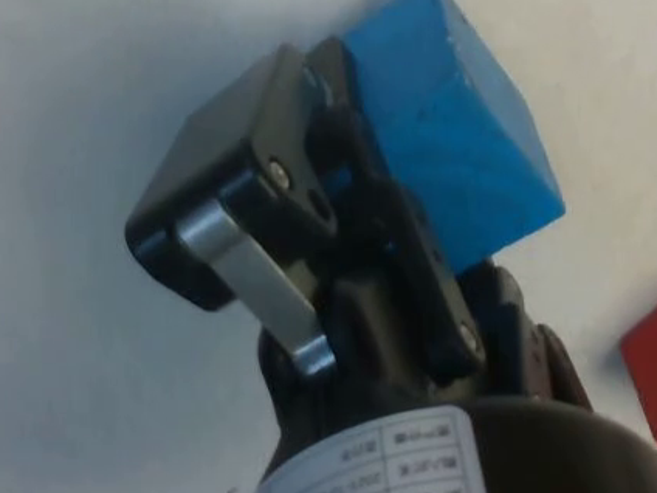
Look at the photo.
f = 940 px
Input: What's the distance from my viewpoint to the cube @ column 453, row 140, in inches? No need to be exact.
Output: 9
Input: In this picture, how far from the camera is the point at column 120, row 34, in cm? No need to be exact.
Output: 27
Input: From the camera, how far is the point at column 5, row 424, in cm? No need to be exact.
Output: 39
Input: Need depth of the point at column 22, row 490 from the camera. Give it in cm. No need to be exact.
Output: 42
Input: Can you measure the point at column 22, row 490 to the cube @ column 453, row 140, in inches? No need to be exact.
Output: 11
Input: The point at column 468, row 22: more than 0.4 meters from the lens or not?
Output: no
